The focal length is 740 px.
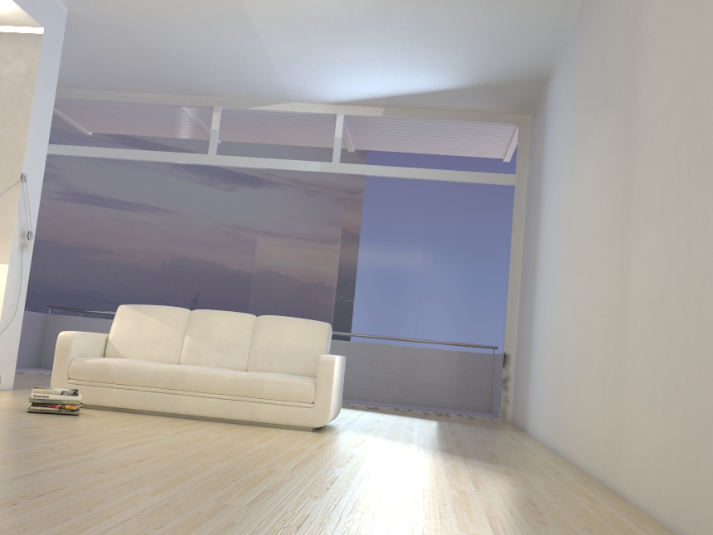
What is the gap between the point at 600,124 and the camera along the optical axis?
4.86 m

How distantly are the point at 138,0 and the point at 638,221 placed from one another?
4.97 metres

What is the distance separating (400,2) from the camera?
20.5 ft

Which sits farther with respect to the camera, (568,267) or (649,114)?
(568,267)

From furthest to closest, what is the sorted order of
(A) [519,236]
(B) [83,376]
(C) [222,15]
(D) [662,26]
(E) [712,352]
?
(A) [519,236] → (C) [222,15] → (B) [83,376] → (D) [662,26] → (E) [712,352]

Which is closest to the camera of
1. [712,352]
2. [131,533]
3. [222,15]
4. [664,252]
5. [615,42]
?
[131,533]

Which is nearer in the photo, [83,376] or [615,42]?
[615,42]

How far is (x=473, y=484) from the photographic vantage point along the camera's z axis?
363 cm

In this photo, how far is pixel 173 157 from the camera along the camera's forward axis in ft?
29.7

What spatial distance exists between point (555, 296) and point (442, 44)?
2659 millimetres

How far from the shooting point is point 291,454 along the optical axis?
4.08 m

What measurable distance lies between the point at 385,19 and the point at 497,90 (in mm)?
1944

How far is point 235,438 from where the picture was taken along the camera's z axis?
15.1 feet

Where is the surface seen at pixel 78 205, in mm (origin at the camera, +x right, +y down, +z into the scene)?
(-4873, -1089, 12862)

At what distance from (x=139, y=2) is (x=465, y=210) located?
4.19 meters

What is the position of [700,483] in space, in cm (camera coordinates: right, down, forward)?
(125, 78, 268)

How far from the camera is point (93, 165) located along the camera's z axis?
42.8ft

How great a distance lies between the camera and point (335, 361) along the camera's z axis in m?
5.43

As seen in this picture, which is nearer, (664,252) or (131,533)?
(131,533)

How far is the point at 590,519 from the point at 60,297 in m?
11.4

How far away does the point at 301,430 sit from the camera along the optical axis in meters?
5.38

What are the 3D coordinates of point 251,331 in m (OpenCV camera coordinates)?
(-0.88, 0.53, 6.16)

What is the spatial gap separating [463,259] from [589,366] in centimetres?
404
